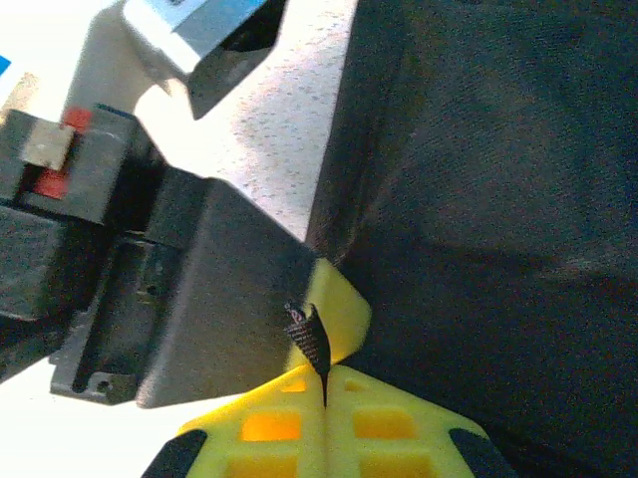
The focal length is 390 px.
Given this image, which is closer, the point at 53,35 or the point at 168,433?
the point at 168,433

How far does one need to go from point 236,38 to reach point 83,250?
2.83 inches

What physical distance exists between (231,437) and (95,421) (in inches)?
10.63

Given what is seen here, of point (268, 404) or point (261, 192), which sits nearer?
point (268, 404)

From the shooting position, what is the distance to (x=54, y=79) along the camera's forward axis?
0.37 meters

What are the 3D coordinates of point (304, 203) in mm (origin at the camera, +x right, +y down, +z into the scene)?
(-11, -26, 259)

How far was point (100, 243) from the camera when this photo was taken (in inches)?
3.59

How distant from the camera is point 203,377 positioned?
97 mm

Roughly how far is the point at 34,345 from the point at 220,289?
0.04 metres

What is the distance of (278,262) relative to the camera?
10.3 centimetres

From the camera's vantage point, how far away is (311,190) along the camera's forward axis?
259 millimetres

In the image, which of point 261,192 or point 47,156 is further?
point 261,192

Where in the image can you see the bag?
(498,200)

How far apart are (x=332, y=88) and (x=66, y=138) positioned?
0.22 meters

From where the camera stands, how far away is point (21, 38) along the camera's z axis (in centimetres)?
40.8

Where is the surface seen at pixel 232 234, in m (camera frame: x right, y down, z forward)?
(-0.022, -0.002, 0.098)

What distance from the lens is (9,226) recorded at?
2.82 inches

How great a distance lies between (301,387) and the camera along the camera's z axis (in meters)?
0.08
